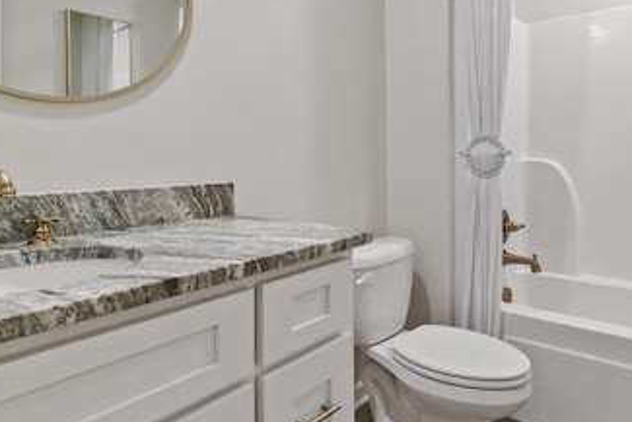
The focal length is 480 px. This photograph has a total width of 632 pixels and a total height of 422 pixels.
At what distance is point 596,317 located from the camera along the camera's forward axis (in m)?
2.34

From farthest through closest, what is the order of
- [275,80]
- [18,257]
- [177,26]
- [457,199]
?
1. [457,199]
2. [275,80]
3. [177,26]
4. [18,257]

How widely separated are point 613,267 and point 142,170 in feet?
7.34

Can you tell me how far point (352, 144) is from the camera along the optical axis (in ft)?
6.62

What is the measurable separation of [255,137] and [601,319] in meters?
1.94

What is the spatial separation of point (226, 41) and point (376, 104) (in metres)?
0.85

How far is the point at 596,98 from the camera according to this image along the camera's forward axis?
232cm

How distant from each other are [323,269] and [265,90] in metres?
0.82

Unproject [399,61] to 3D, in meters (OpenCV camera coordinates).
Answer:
(0.39, -0.70, 2.11)

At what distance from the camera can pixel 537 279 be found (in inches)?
98.8

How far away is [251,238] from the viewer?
3.57 ft

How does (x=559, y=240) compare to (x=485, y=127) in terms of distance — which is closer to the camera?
(x=485, y=127)

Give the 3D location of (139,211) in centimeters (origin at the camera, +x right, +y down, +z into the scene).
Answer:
(-45, -1, 130)

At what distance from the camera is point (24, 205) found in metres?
1.11

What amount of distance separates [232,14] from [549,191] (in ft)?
6.33

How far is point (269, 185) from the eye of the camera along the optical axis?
1684mm

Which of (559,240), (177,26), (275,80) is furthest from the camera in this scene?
(559,240)

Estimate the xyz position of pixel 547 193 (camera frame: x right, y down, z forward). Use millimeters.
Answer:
(1287, -104, 2526)

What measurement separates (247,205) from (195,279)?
0.85m

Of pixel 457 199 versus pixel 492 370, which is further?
pixel 457 199

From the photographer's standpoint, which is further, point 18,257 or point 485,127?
point 485,127

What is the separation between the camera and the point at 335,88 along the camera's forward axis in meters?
1.91

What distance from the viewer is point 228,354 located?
2.82 feet
